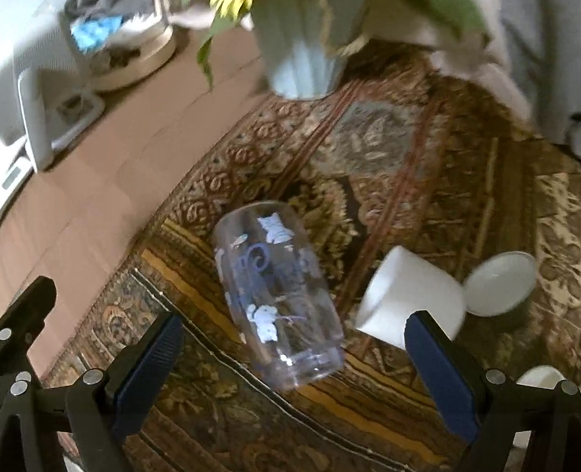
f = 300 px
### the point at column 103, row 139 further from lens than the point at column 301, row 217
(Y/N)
Y.

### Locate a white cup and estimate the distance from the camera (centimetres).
column 410, row 298, 17 cm

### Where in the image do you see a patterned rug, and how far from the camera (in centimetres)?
column 457, row 199, 28 cm

